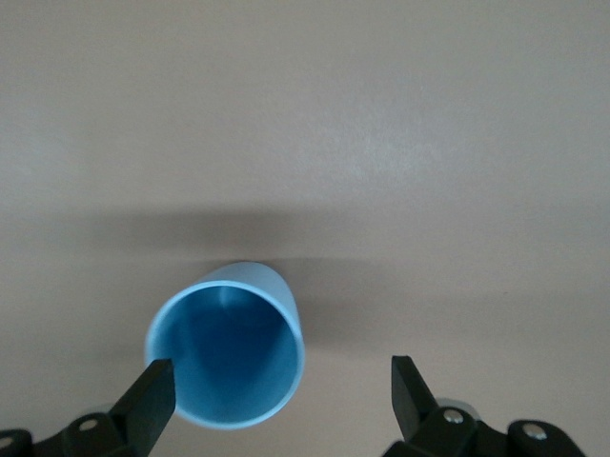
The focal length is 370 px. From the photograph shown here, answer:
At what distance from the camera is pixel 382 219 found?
0.268 meters

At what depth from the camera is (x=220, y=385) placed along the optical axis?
20.9cm

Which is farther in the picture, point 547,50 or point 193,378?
point 547,50

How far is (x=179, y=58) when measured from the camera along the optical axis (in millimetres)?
250

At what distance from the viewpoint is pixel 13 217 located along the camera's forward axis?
0.867ft

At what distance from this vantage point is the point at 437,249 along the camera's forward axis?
0.271 metres

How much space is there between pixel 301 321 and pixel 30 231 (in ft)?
0.685

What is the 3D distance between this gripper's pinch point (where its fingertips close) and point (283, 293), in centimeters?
6.3

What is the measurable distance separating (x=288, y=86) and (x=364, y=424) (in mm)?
262

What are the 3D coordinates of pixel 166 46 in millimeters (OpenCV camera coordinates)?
(-96, -125, 249)

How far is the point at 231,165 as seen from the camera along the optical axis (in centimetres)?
26.2

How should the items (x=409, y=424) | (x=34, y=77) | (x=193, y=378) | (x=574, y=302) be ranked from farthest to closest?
(x=574, y=302) → (x=34, y=77) → (x=193, y=378) → (x=409, y=424)

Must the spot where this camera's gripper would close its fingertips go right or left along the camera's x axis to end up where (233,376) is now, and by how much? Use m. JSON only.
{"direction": "left", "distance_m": 0.033}

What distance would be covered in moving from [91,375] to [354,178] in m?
0.250

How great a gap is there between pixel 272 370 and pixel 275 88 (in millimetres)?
186

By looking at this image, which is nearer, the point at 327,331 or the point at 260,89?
the point at 260,89

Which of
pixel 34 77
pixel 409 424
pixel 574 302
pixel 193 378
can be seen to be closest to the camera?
pixel 409 424

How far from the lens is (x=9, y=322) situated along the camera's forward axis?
27.5 centimetres

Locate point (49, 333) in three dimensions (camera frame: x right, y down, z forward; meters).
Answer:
(-0.196, 0.079, 0.277)

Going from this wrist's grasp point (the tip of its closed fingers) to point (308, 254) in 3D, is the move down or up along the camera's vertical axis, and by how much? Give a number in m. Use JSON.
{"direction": "up", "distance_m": 0.042}

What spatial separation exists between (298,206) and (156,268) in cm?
11.5

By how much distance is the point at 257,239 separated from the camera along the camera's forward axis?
269 millimetres

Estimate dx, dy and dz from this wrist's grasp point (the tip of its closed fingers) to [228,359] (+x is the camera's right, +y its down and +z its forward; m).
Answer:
(-0.040, 0.024, 0.073)

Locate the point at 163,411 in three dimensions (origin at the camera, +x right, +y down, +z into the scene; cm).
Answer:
(-5.4, 6.8, 13.7)

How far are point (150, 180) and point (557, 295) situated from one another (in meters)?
0.313

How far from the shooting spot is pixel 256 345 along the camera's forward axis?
25.8cm
